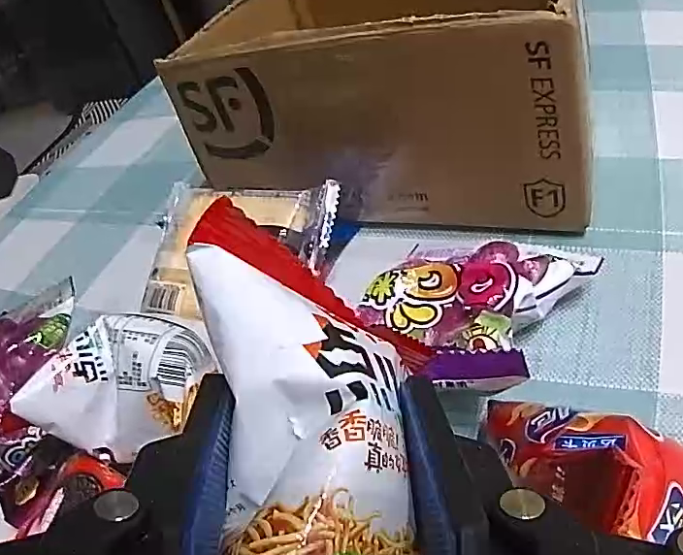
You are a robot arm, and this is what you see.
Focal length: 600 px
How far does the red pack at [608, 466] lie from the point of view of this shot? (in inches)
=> 5 inches
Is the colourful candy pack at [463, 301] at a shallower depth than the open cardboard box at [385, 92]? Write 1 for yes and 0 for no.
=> 1
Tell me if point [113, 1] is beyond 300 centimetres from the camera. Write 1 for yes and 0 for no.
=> 0
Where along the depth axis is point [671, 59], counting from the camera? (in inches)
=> 15 inches
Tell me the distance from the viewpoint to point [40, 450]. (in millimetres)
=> 219 millimetres
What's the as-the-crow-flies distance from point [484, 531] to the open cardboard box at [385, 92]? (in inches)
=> 9 inches
